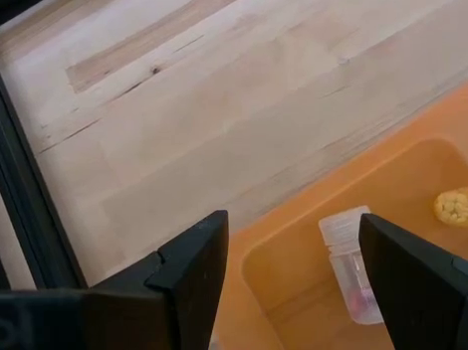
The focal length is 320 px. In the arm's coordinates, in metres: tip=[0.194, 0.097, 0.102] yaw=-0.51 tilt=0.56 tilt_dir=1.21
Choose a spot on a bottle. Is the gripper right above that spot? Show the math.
Bottle: at (341, 225)
Where the gripper would land: (300, 236)
Error right in the image ≈ 0.024 m
Error up in the image ≈ 0.006 m
Image right, in the arm's axes = (cos(yaw), sin(yaw)) = (cos(-0.51), sin(-0.51)) = (0.873, -0.488)
Image up, in the arm's axes = (-sin(yaw), cos(yaw)) = (0.488, 0.873)
Move = error right * image right + error up * image up = 0.024 * (0.873, -0.488) + 0.006 * (0.488, 0.873) = (0.024, -0.006) m
Goal = tip + move = (0.194, 0.097) + (0.024, -0.006) = (0.218, 0.091) m
Distance to move = sqrt(0.024^2 + (-0.006)^2) = 0.025 m
Lined up (within 0.02 m)? 0.025 >= 0.02, so no
